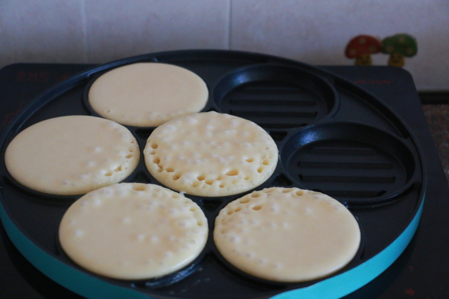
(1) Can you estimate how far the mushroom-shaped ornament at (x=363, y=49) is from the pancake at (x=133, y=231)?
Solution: about 29.0 centimetres
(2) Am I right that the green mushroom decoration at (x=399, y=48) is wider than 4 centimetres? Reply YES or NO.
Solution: NO
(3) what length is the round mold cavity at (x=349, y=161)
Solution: about 8.4 centimetres
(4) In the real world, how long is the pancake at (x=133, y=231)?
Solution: about 7.9 centimetres
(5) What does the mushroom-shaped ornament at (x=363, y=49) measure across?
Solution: about 2.6 centimetres
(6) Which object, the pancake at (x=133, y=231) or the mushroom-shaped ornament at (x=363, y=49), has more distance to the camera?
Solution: the mushroom-shaped ornament
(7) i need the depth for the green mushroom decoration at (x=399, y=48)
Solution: about 59.0 centimetres
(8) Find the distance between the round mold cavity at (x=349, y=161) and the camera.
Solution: about 45.9 centimetres
